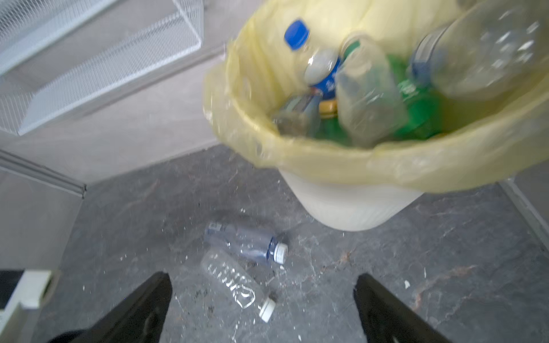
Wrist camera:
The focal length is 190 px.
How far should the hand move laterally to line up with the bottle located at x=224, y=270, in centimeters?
left by 6.9 centimeters
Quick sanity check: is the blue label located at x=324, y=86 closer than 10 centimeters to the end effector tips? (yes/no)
no
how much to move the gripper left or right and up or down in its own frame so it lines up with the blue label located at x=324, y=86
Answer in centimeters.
right by 10.0 centimeters, then up by 6.4 centimeters
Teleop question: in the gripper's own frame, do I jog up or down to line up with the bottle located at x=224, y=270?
down
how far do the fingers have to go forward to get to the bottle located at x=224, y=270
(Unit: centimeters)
18.2 centimeters
